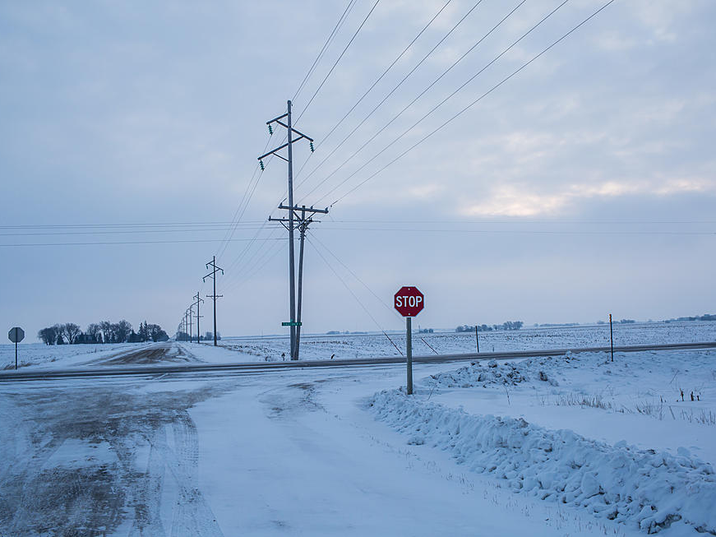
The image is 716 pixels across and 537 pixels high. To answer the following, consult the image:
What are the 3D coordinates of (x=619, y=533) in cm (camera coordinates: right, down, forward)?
(266, 269, 498)

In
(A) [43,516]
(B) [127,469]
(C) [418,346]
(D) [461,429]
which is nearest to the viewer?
(A) [43,516]

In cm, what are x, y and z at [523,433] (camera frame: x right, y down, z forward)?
(255, 255, 760)

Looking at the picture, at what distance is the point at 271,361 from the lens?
34728 mm

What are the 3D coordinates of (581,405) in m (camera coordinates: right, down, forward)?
(5.08, 3.10, 11.15)

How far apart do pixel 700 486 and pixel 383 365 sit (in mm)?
23888

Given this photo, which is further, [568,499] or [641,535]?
[568,499]

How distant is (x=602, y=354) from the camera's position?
21.9 metres

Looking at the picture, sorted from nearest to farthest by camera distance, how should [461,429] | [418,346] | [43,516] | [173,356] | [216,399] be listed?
[43,516] < [461,429] < [216,399] < [173,356] < [418,346]

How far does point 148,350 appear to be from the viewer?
69.2m

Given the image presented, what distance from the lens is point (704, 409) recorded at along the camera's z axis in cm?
1005

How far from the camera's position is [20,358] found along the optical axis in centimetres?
5939

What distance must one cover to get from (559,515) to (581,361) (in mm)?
16887

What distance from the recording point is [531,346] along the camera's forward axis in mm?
50799

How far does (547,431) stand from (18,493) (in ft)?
24.0

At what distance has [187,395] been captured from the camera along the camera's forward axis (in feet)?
53.6

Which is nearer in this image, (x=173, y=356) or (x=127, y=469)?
(x=127, y=469)

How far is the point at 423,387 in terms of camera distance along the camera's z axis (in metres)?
15.2

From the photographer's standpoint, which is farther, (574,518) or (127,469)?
(127,469)

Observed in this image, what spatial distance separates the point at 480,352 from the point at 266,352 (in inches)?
953

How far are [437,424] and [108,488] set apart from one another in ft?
19.2

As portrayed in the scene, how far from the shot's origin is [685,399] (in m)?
12.3

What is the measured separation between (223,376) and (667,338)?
56714 mm
